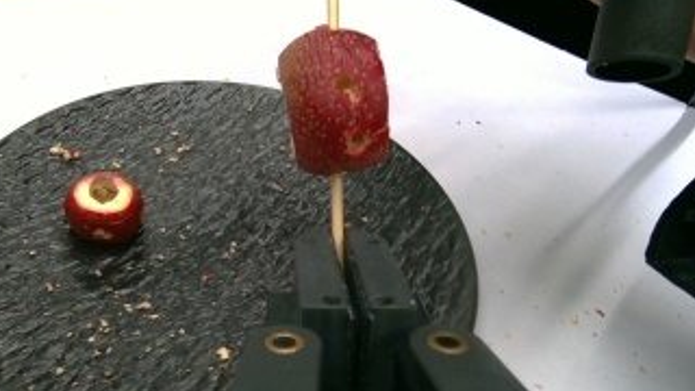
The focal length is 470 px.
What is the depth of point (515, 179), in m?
0.28
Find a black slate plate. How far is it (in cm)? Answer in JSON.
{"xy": [77, 329], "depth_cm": 15.8}
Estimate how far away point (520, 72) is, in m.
0.38
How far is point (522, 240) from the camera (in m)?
0.24
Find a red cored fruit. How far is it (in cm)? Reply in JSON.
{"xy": [103, 203], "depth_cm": 18.6}
